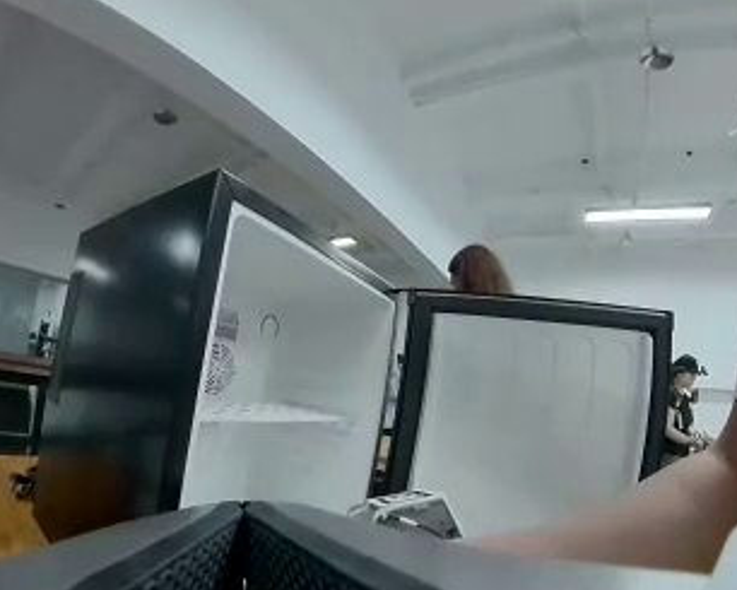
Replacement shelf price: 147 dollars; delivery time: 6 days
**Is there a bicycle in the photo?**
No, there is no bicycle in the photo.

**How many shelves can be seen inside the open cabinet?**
One shelf can be seen inside it.

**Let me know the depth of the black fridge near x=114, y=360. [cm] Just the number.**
30

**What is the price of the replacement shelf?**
The replacement shelf costs 147 dollars.

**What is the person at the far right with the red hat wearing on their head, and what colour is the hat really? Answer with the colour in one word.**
Black

